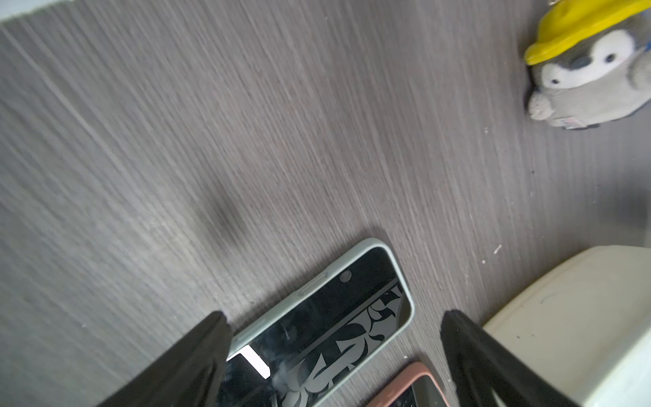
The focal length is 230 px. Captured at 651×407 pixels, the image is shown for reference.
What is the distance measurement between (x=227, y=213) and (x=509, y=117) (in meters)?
0.213

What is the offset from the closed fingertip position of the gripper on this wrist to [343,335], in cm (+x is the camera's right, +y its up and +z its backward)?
(0.9, -3.7, -5.8)

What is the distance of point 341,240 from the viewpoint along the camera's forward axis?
146 mm

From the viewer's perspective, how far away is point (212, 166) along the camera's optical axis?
11.4 cm

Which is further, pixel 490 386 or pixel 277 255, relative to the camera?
pixel 277 255

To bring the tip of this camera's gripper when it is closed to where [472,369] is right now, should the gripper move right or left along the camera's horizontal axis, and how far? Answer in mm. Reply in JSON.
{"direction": "right", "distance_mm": 48}

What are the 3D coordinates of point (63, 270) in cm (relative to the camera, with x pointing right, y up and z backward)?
(-11.6, -3.0, -10.0)

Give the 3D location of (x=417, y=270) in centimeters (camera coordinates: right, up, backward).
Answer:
(6.7, -5.2, -17.2)

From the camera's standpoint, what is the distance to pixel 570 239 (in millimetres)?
234

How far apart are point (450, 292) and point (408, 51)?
174mm

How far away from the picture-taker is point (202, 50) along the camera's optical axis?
10.4 centimetres

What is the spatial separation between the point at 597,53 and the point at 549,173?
0.102m

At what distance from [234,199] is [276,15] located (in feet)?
0.291

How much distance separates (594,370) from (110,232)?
0.894ft

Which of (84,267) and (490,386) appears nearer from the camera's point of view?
(490,386)

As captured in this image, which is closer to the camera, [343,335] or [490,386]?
[490,386]

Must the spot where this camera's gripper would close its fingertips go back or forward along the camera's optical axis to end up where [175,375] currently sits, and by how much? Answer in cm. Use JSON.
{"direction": "back", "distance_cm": 2.5}

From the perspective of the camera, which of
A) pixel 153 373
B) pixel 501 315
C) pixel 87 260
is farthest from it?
pixel 501 315

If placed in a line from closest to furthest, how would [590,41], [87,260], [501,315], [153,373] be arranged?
[153,373] → [87,260] → [590,41] → [501,315]

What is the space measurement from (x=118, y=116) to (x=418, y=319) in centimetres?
22.1

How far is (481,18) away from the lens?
0.152m

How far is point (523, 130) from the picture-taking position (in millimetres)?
184

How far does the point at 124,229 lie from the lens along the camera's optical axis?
10.5 centimetres

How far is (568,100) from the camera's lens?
0.153 meters

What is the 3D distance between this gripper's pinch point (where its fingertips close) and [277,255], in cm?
5.2

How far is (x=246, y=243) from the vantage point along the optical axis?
0.126 m

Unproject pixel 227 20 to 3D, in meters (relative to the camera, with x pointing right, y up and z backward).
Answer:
(-0.047, 0.077, -0.105)
